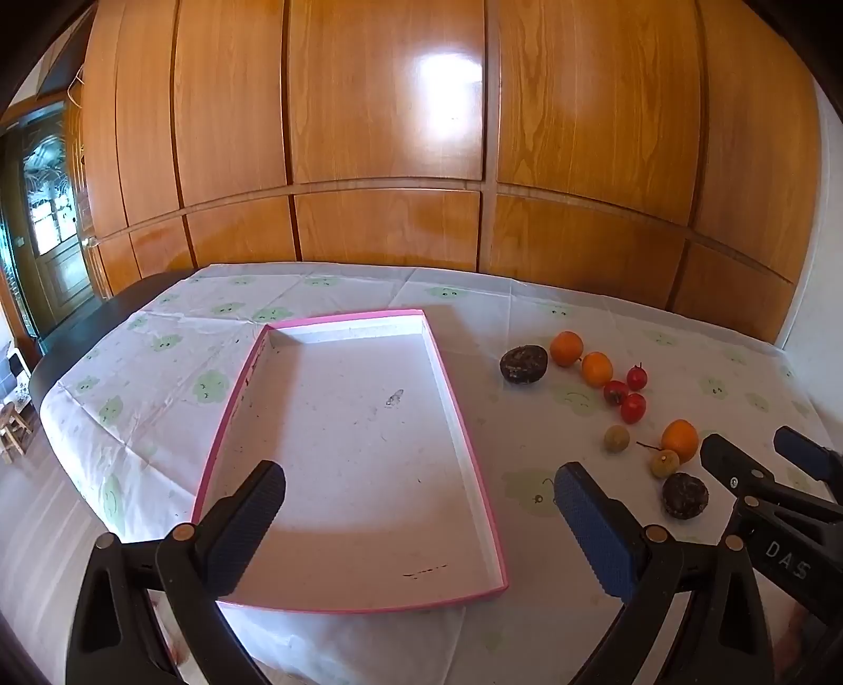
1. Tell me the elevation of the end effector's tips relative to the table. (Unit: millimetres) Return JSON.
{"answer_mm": 100}
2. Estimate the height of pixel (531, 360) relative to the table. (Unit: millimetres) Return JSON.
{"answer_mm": 25}
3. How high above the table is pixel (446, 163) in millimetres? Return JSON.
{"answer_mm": 192}
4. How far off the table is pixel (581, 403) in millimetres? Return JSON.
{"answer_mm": 0}
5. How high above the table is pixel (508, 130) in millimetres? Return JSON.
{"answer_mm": 260}
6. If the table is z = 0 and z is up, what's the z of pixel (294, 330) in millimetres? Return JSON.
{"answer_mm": 21}
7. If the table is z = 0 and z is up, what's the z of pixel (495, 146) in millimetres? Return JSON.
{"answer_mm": 228}
